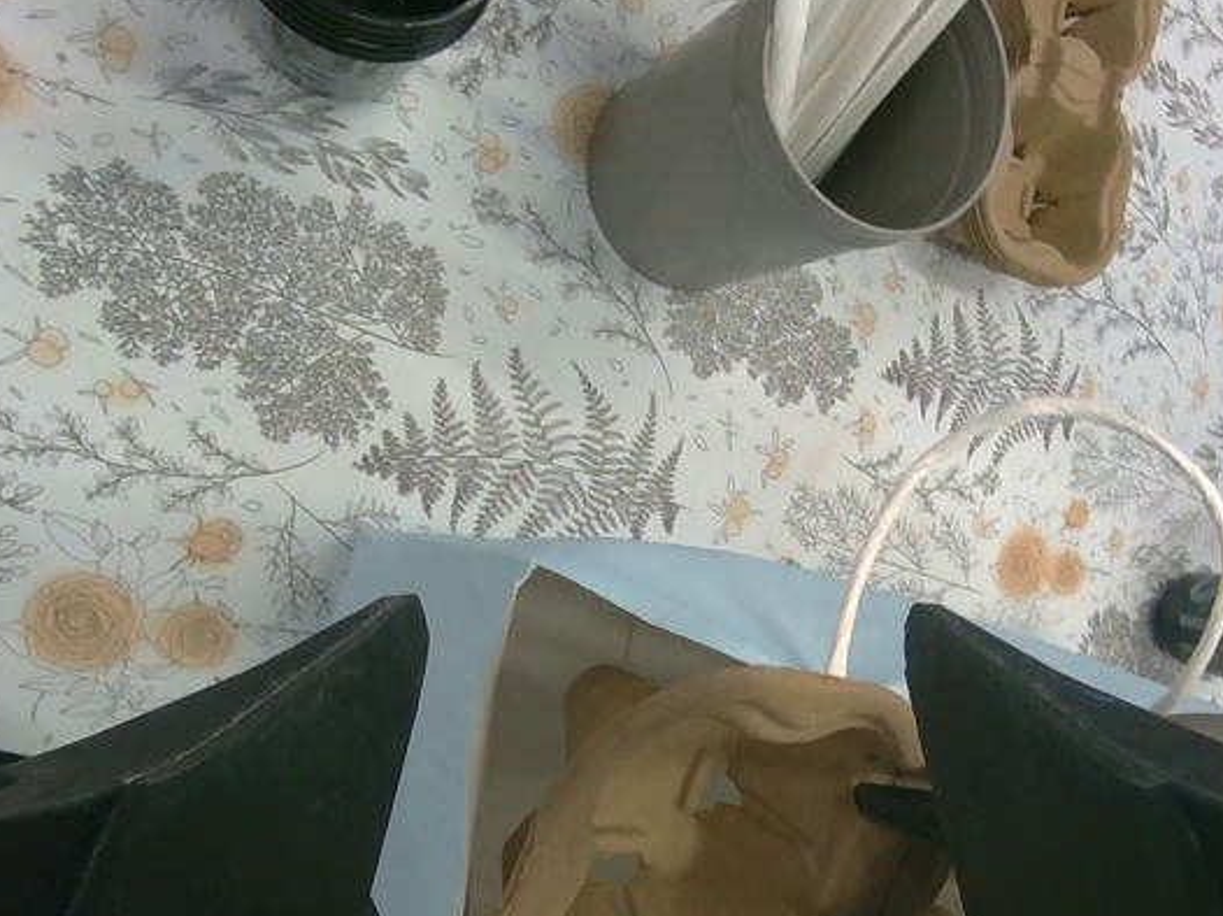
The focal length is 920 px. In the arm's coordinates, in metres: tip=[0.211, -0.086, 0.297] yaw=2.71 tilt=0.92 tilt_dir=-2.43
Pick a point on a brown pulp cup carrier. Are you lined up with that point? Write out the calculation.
Brown pulp cup carrier: at (675, 872)
Spot straight below the gripper: (357, 513)
Error right in the picture ≈ 0.042 m
Error up in the picture ≈ -0.081 m
Picture right, in the arm's axes = (cos(yaw), sin(yaw)) = (cos(2.71), sin(2.71)) = (-0.908, 0.418)
Picture up, in the arm's axes = (-sin(yaw), cos(yaw)) = (-0.418, -0.908)
Move = error right × picture right + error up × picture up = 0.042 × (-0.908, 0.418) + (-0.081) × (-0.418, -0.908) = (-0.004, 0.091) m
Goal = tip + move = (0.211, -0.086) + (-0.004, 0.091) = (0.207, 0.005) m
Length of the move = √((-0.004)² + 0.091²) = 0.091 m
Lined up (within 0.02 m)? 0.091 ≥ 0.02, so no
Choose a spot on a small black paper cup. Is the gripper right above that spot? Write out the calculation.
Small black paper cup: at (349, 19)
Spot straight below the gripper: (357, 513)
Error right in the picture ≈ -0.022 m
Error up in the picture ≈ 0.155 m
Picture right, in the arm's axes = (cos(yaw), sin(yaw)) = (cos(2.71), sin(2.71)) = (-0.908, 0.418)
Picture up, in the arm's axes = (-sin(yaw), cos(yaw)) = (-0.418, -0.908)
Move = error right × picture right + error up × picture up = -0.022 × (-0.908, 0.418) + 0.155 × (-0.418, -0.908) = (-0.045, -0.150) m
Goal = tip + move = (0.211, -0.086) + (-0.045, -0.150) = (0.166, -0.236) m
Length of the move = √((-0.045)² + (-0.150)²) = 0.157 m
Lined up (within 0.02 m)? 0.157 ≥ 0.02, so no
